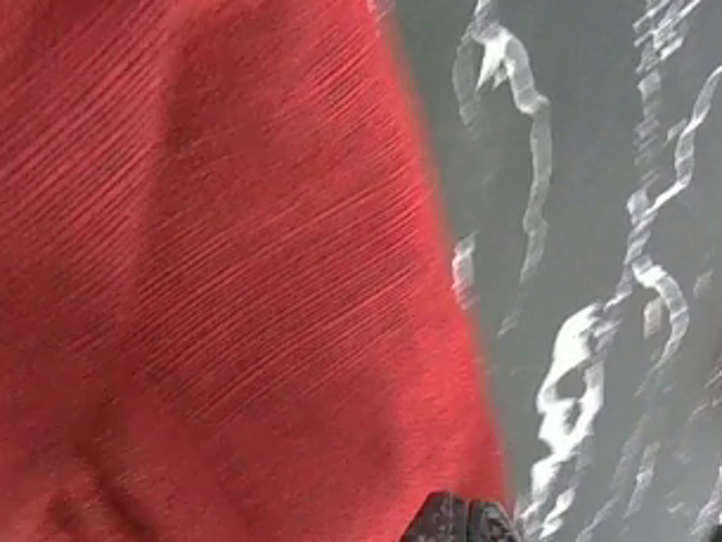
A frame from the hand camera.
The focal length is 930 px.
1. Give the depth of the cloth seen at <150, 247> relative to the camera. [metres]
Around 0.139m
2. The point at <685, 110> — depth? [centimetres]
Around 23.4cm
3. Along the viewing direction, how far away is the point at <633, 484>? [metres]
Around 0.275m
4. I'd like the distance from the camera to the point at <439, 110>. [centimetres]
Around 18.1cm
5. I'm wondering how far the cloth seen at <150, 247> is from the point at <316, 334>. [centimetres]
Around 3.2cm
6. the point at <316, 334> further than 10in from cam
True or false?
False
